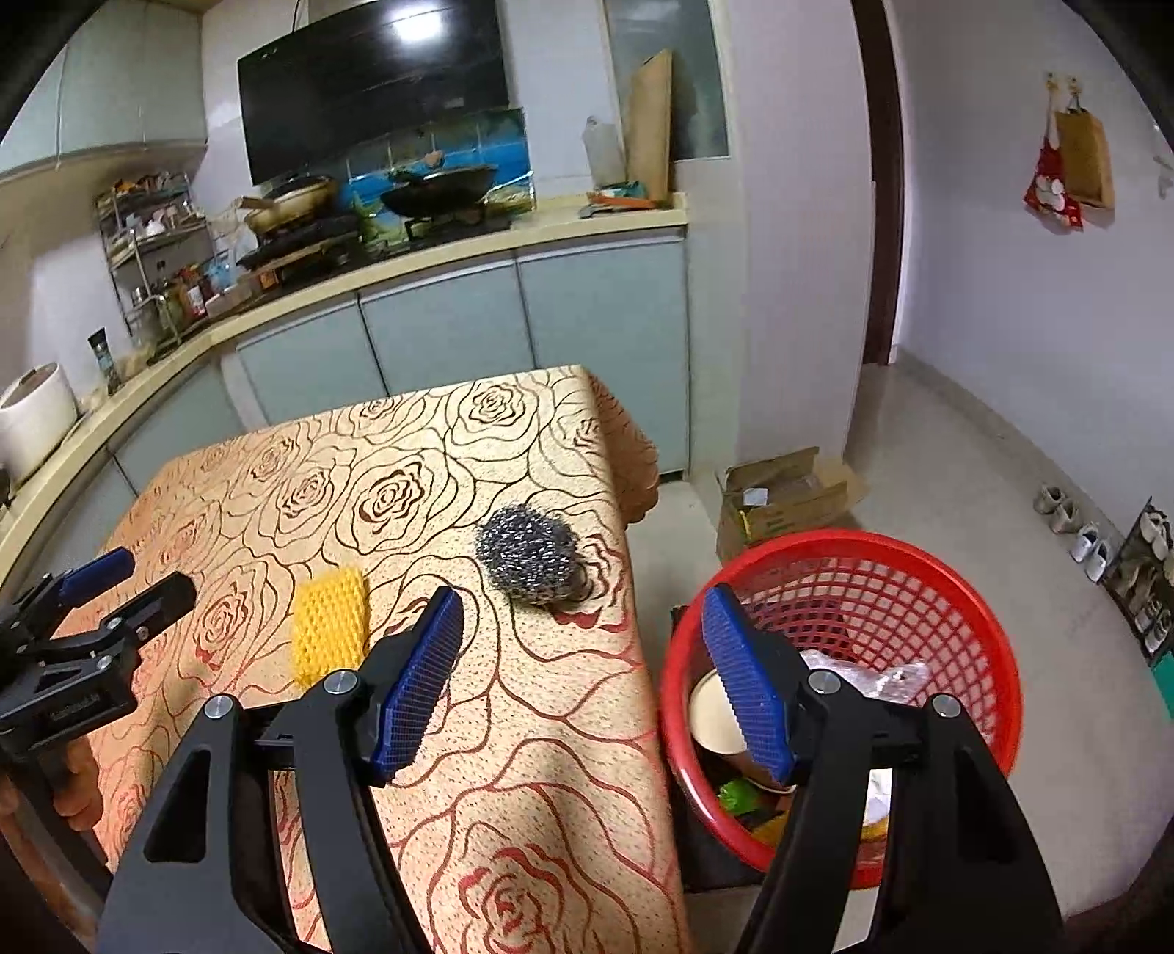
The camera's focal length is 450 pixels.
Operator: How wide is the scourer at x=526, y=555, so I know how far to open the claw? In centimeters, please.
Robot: 4.9
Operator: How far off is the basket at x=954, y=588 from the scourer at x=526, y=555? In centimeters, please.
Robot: 25.3
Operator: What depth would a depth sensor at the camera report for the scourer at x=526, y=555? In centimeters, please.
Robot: 21.2
